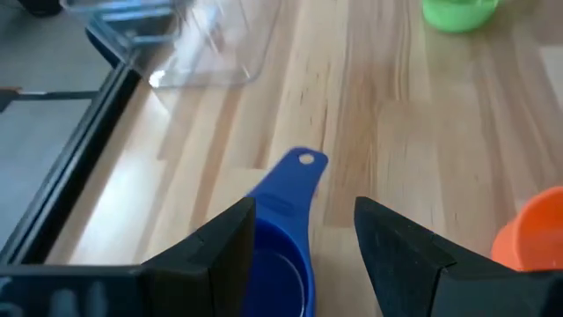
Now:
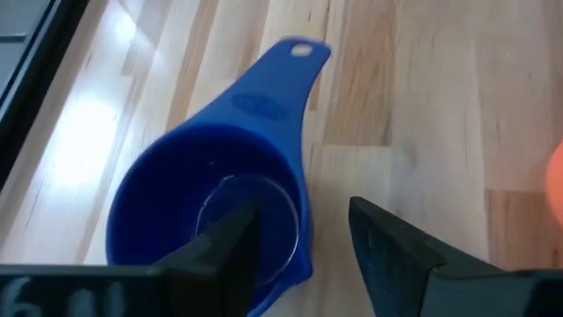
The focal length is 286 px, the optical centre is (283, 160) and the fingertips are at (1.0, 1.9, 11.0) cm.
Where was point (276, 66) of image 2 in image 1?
[287, 172]
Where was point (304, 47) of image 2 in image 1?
[308, 156]
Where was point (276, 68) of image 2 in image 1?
[287, 174]
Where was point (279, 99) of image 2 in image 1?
[290, 199]
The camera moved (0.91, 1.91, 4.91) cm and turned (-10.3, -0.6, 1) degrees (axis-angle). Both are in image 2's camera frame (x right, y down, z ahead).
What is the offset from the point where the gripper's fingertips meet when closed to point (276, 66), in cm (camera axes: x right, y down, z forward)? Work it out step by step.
In image 1: (287, 172)
Lens distortion: small
Corrected for the turn = (287, 172) rotated by (10.3, 0.6, -1) degrees = (290, 120)
Shift in y = 120 - 66 = 54 px
Pixels from centre = 120 - 160 = -40 px
Depth = (focal length * move down - pixels from centre * move ahead) / shift = (286 * 1.91 - (-40) * 4.91) / 54 = (546.26 - (-196.4)) / 54 = 742.66 / 54 = 13.8 cm
Right of the camera = (x - centre x) * depth / focal length = (276 - 283) * 13.8 / 286 = -0.3 cm
Down from the camera = (y - centre y) * depth / focal length = (66 - 160) * 13.8 / 286 = -4.5 cm
Offset = (right, down, depth) - fingertips = (-0.3, -4.5, 13.8) - (1.0, 1.9, 11.0) = (-1.3, -6.4, 2.8) cm
Between the fingers? no
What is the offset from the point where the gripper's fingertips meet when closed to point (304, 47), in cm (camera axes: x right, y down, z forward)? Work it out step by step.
In image 1: (308, 156)
Lens distortion: small
Corrected for the turn = (308, 156) rotated by (10.3, 0.6, -1) degrees = (311, 103)
Shift in y = 103 - 47 = 56 px
Pixels from centre = 103 - 160 = -57 px
Depth = (focal length * move down - pixels from centre * move ahead) / shift = (286 * 1.91 - (-57) * 4.91) / 56 = (546.26 - (-279.87)) / 56 = 826.13 / 56 = 14.8 cm
Right of the camera = (x - centre x) * depth / focal length = (304 - 283) * 14.8 / 286 = 1.1 cm
Down from the camera = (y - centre y) * depth / focal length = (47 - 160) * 14.8 / 286 = -5.8 cm
Offset = (right, down, depth) - fingertips = (1.1, -5.8, 14.8) - (1.0, 1.9, 11.0) = (0.1, -7.7, 3.8) cm
Between the fingers? no
